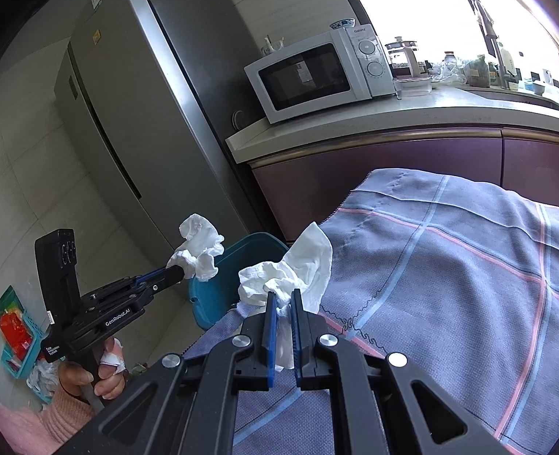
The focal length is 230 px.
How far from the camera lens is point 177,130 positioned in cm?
55.5

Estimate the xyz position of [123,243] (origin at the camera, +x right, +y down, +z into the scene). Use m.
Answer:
(-1.010, 0.088, 1.195)

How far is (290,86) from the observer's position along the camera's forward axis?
25.35 inches

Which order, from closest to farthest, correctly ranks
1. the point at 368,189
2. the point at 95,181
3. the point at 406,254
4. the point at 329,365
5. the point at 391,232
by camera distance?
the point at 329,365
the point at 406,254
the point at 391,232
the point at 368,189
the point at 95,181

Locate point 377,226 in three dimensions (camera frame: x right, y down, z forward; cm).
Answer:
(11.6, -0.3, 25.0)

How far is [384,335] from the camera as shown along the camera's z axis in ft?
0.496

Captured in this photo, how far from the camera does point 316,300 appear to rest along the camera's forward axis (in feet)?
0.452

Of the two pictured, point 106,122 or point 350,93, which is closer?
point 350,93

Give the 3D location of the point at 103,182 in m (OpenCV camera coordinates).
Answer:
(-0.967, -0.270, 0.941)

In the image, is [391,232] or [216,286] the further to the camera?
[216,286]

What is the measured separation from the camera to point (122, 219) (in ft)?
3.675

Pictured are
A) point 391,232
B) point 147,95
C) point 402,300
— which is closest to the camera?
point 402,300

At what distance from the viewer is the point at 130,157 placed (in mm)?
715

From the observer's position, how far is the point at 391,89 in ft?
1.742

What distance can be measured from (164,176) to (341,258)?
69.6cm

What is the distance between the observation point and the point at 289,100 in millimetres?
681

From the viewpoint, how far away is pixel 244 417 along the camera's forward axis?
13.5cm

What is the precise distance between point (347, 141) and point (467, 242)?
1.297ft

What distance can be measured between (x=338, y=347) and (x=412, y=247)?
0.577 feet

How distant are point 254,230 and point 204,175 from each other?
245mm

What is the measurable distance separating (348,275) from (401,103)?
0.500m

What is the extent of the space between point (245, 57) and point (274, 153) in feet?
1.895

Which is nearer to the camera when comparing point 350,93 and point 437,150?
point 437,150
